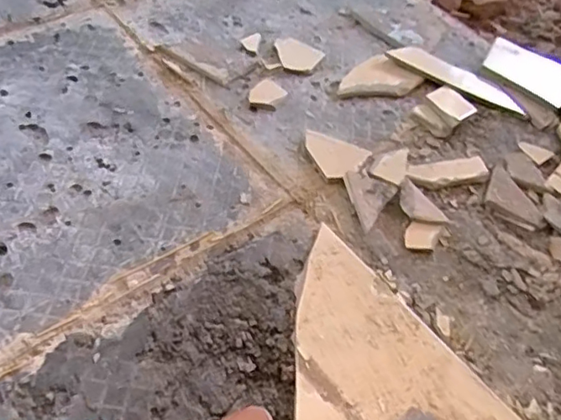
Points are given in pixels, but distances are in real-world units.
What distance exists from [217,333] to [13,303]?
21.7cm

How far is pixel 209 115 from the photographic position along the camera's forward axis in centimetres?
81.1

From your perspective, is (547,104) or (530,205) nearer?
(530,205)

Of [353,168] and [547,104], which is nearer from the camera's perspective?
[353,168]

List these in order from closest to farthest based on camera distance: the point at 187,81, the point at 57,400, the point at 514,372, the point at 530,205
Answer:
the point at 57,400 < the point at 514,372 < the point at 530,205 < the point at 187,81

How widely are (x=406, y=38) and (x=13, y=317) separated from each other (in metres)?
0.720

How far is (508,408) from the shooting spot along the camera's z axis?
566 millimetres

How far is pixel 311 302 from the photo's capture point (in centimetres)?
62.2

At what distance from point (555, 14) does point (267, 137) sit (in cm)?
80.1

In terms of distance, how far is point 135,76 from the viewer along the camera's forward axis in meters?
0.859

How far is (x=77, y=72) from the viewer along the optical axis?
2.800 ft

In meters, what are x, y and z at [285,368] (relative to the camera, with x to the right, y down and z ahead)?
(0.005, 0.160, 0.583)

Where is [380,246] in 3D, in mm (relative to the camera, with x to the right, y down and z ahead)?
(119, 44, 689)

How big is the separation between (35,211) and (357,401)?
42.8 centimetres

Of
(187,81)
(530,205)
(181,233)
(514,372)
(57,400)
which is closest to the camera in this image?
(57,400)

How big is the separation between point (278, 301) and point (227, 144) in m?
0.252

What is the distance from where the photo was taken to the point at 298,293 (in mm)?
634

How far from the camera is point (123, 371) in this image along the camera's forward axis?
565mm

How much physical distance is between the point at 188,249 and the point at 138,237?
62mm

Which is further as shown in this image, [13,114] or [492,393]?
[13,114]

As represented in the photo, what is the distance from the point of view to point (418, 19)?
100.0cm

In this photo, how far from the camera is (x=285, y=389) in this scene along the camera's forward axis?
57.0 centimetres

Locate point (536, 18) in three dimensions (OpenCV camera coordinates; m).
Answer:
(0.547, -0.409, 1.232)
